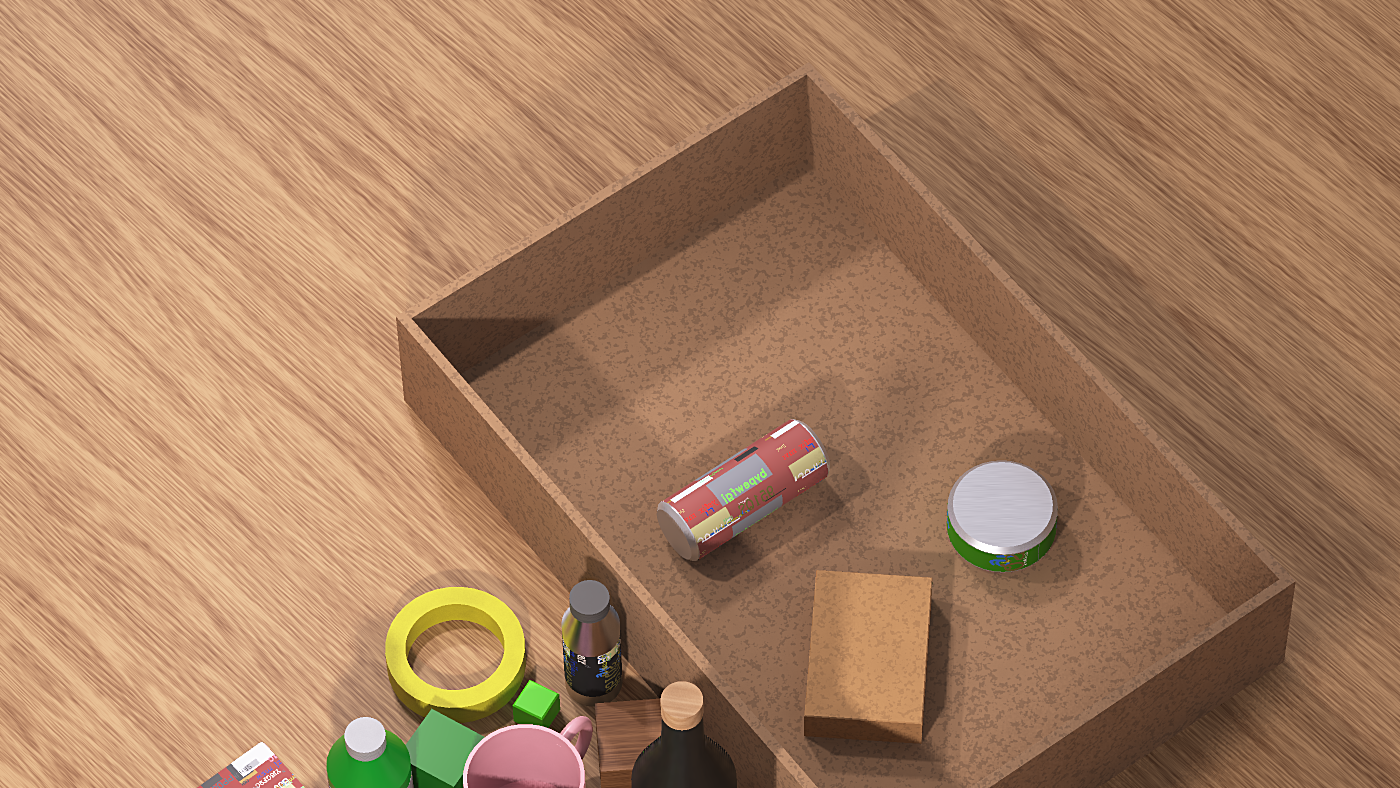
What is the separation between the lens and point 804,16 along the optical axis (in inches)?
188.50

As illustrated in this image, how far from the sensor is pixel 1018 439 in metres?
4.560

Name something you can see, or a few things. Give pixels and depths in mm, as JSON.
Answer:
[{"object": "can", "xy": [743, 489], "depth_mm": 4479}]

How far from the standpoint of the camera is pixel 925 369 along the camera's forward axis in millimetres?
4597

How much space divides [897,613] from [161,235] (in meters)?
0.695

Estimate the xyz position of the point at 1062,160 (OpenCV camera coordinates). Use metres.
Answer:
(0.293, -0.189, 4.707)

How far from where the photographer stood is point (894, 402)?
4.580 metres

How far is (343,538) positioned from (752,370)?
352 millimetres

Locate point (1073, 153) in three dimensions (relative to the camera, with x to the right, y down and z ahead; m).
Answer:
(0.302, -0.194, 4.711)

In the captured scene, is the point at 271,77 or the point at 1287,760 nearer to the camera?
the point at 1287,760

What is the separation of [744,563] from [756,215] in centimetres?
32.6

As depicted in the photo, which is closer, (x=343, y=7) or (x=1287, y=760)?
(x=1287, y=760)

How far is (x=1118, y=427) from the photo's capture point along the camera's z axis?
4.458 meters

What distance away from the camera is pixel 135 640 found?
4474mm

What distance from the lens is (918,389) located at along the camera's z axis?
4.586 meters

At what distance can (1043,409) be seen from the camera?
4.566 metres

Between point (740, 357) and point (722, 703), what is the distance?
387 mm
